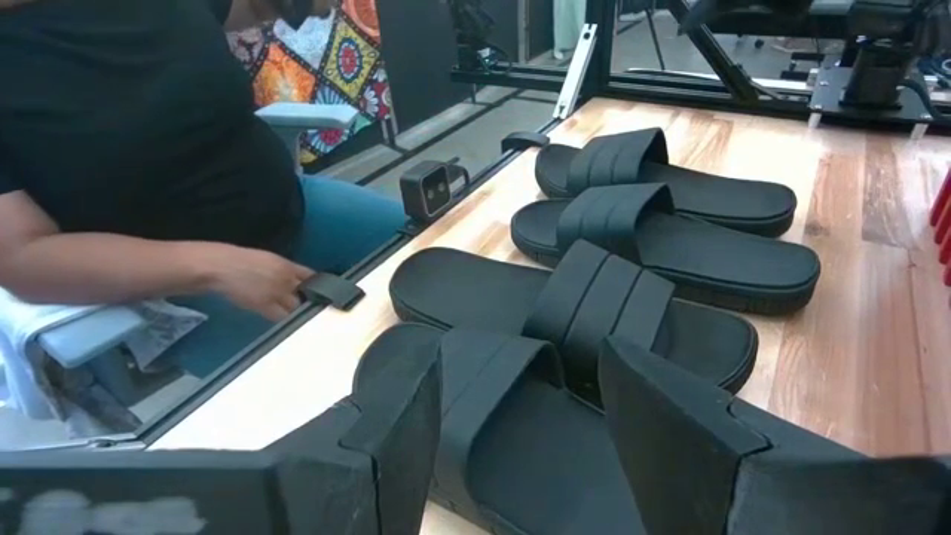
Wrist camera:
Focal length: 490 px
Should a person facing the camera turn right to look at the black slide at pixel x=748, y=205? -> no
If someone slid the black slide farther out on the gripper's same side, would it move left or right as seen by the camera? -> right
